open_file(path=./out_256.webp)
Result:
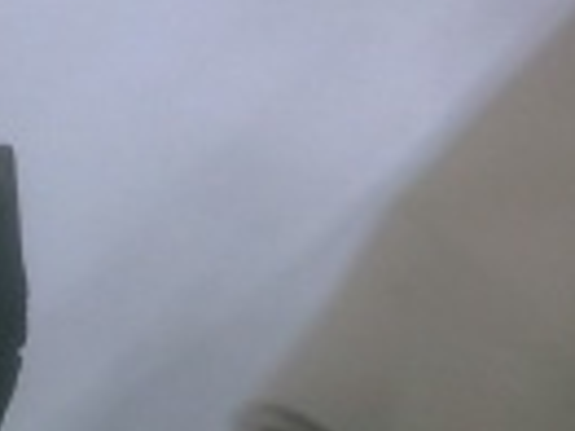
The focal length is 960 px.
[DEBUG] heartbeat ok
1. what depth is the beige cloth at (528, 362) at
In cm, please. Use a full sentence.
The distance from the camera to the beige cloth at (528, 362) is 17.0 centimetres.
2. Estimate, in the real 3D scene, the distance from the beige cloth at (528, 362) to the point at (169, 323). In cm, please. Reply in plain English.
Straight-line distance, the beige cloth at (528, 362) to the point at (169, 323): 6.3 centimetres.
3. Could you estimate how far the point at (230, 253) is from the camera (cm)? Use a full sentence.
From the lens, the point at (230, 253) is about 16.7 centimetres away.
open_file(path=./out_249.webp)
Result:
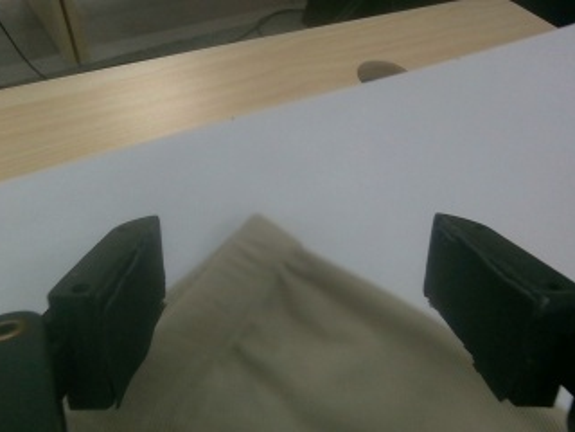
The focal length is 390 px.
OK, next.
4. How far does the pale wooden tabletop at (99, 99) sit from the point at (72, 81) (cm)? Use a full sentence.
The direct distance between the point at (72, 81) and the pale wooden tabletop at (99, 99) works out to 2.8 centimetres.
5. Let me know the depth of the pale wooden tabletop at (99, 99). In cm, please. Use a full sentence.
In this image, the depth of the pale wooden tabletop at (99, 99) is roughly 25.1 centimetres.
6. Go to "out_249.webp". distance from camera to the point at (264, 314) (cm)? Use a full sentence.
From the lens, the point at (264, 314) is about 15.7 centimetres away.
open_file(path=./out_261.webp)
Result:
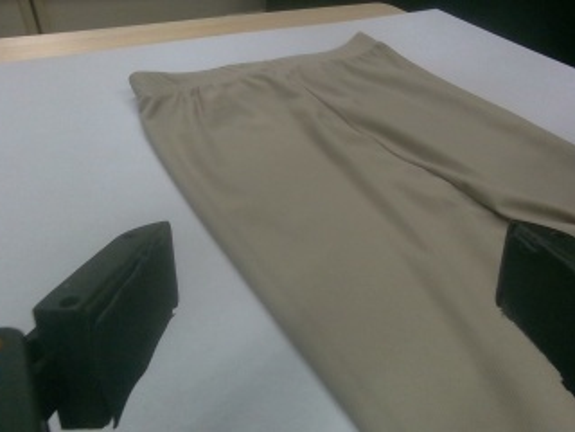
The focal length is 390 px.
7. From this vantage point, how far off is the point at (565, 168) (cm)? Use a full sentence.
From where the picture was taken, the point at (565, 168) is about 31.1 centimetres away.
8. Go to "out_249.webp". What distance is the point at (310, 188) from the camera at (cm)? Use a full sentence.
From the lens, the point at (310, 188) is about 20.6 centimetres away.
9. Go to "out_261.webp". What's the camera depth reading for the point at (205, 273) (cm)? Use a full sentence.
The point at (205, 273) lies at roughly 18.9 centimetres from the camera.
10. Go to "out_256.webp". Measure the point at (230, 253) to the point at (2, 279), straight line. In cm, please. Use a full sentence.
The actual distance between the point at (230, 253) and the point at (2, 279) is close to 7.6 centimetres.
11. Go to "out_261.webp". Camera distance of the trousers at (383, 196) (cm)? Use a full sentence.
The camera depth at the trousers at (383, 196) is 24.9 centimetres.
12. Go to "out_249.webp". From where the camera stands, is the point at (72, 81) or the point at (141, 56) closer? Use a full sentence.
Comparing how far the point at (72, 81) and the point at (141, 56) are from the camera, the nearer is the point at (72, 81).
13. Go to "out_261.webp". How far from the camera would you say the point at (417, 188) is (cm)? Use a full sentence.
The camera is separated from the point at (417, 188) by 26.0 centimetres.
